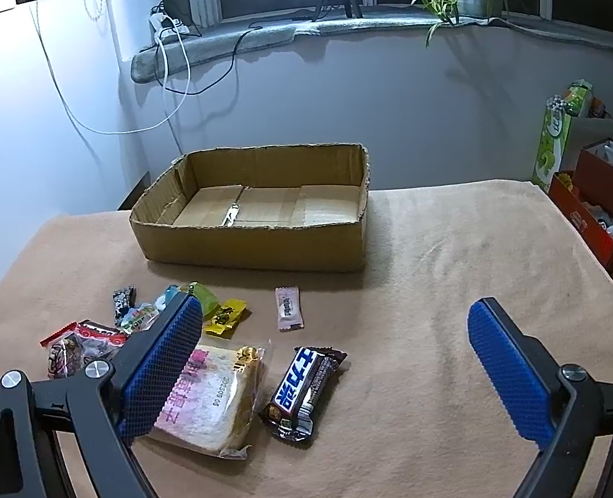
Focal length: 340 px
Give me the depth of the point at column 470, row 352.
It's about 262 mm away.
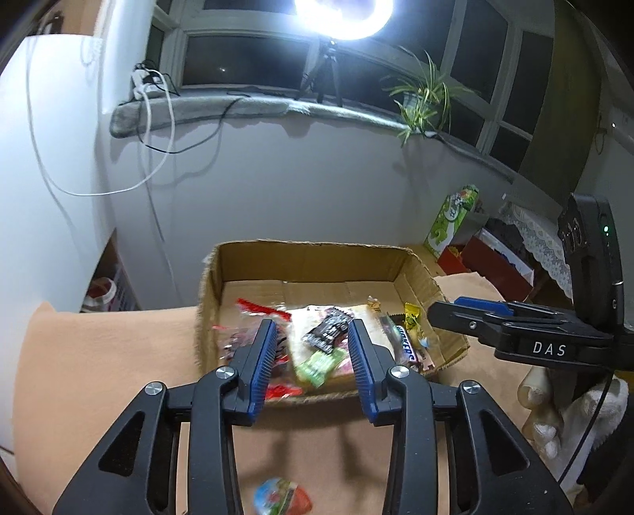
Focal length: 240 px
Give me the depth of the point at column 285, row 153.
It's about 558 mm away.
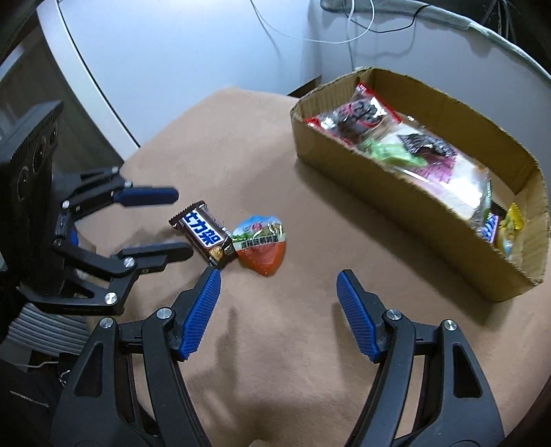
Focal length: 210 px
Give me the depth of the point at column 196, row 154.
It's about 268 mm away.
